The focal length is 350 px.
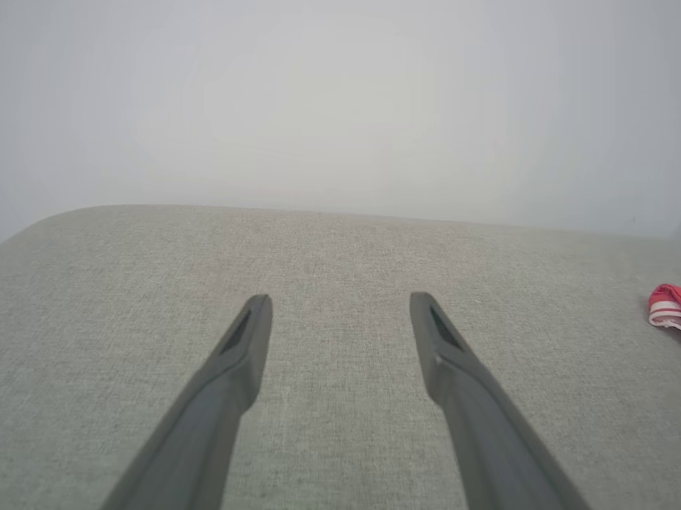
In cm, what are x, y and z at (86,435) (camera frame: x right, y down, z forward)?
(-13.2, 9.4, 18.0)

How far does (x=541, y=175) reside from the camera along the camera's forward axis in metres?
0.59

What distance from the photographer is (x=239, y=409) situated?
0.259ft

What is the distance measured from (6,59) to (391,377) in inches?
27.07

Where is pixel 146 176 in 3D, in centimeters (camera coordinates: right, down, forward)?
(-32.8, -13.4, 58.9)

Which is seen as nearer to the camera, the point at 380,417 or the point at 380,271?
the point at 380,417

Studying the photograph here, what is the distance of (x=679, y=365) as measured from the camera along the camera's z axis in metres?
0.23

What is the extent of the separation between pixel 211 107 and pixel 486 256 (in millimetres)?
448

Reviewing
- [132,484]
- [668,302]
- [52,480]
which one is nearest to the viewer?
[132,484]

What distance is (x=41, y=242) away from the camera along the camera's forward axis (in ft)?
1.14

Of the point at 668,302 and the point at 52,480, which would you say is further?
the point at 668,302

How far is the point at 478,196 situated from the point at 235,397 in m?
0.61

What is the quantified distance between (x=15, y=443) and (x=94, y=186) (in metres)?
0.54

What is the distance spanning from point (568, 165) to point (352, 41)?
1.353 ft

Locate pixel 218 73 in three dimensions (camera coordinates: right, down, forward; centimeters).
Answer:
(-17.6, -26.4, 49.9)

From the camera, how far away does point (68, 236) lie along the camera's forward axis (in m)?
0.36

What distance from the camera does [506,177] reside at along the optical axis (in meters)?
0.59

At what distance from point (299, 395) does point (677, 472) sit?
0.21m

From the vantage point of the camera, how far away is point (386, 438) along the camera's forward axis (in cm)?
18.6

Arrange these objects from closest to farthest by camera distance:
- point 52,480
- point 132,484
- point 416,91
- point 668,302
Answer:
point 132,484
point 52,480
point 668,302
point 416,91

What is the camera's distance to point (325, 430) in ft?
0.62

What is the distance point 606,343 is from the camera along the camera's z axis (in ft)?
0.81
